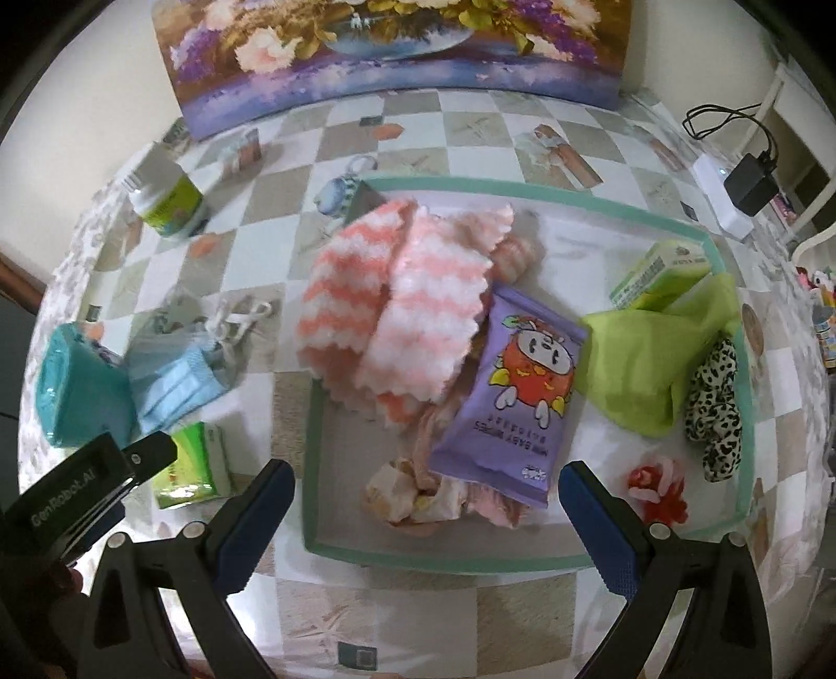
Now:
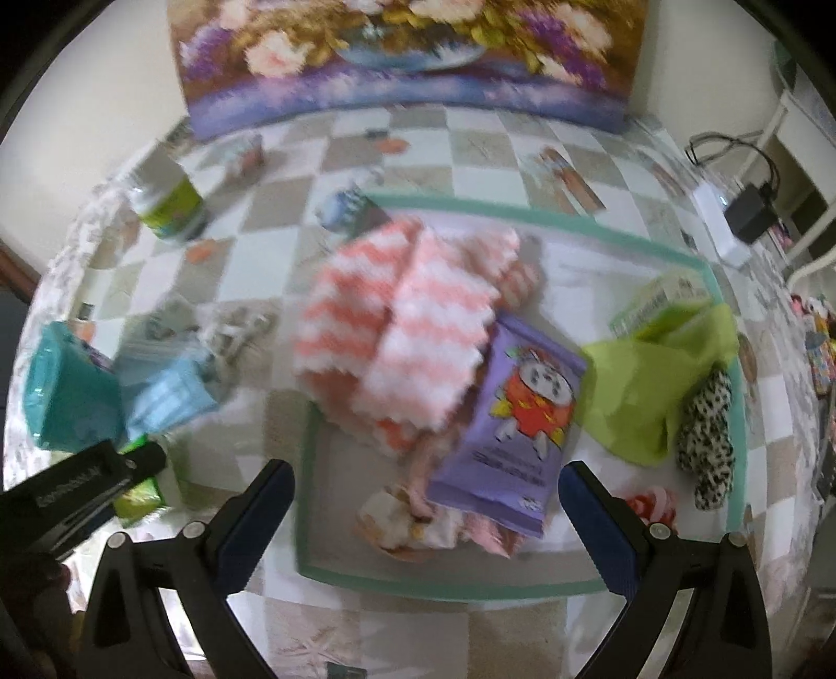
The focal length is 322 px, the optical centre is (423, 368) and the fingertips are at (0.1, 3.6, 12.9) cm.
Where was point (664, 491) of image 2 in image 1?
[671, 462]
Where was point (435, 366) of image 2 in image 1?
[433, 339]
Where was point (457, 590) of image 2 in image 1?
[464, 564]
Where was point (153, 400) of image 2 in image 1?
[164, 391]
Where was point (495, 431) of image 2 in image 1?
[495, 400]
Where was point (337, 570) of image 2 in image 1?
[345, 546]
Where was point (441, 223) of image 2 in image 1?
[436, 201]
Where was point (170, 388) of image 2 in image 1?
[180, 378]
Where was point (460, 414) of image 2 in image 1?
[460, 384]
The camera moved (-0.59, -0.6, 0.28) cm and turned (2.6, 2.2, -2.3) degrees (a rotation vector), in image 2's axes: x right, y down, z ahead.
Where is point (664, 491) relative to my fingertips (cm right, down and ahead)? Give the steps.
Match in image 1: (671, 462)
Lens distortion: too large to triangulate
Estimated depth ≈ 13.4 cm
Right of the camera ≈ 13.7 cm
Down from the camera ≈ 7.0 cm
From the fingertips = (right, down, depth) - fingertips = (13.7, 7.0, 13.4) - (0.1, 3.6, 12.9) = (13.6, 3.4, 0.5) cm
If I closed now, would that point be between the fingertips? no
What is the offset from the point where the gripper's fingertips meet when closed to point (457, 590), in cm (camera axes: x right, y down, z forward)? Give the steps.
Match in image 1: (464, 564)
Lens distortion: too large to triangulate
Estimated depth ≈ 13.3 cm
Right of the camera ≈ 1.7 cm
Down from the camera ≈ 11.2 cm
From the fingertips = (right, down, depth) - fingertips = (1.7, 11.2, 13.3) - (0.1, 3.6, 12.9) = (1.6, 7.6, 0.4) cm
If I closed now, would that point be between the fingertips? no
